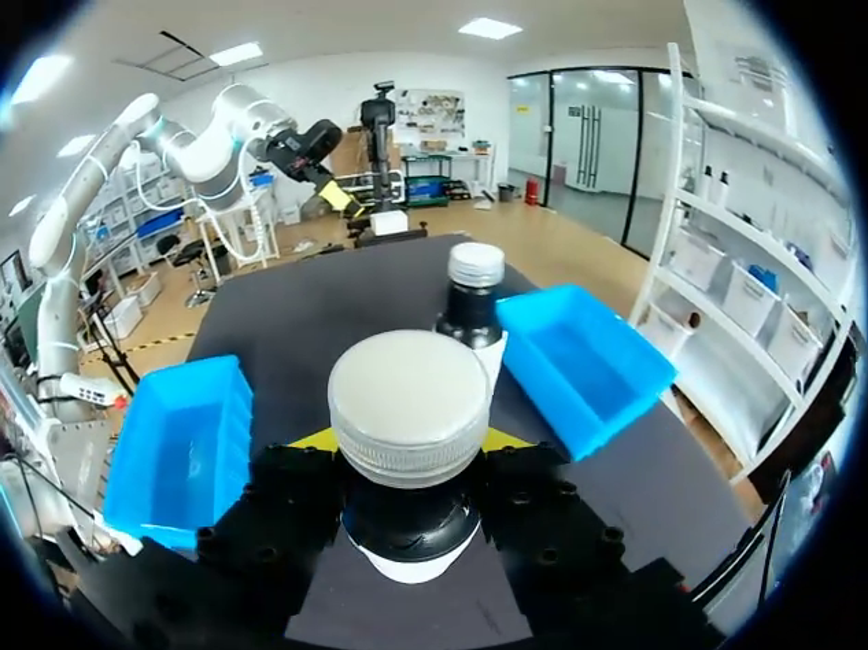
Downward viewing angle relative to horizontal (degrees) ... 37
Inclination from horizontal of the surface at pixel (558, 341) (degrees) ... 3
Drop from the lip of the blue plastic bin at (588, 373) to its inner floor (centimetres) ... 6.5
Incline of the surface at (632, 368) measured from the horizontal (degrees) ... 84
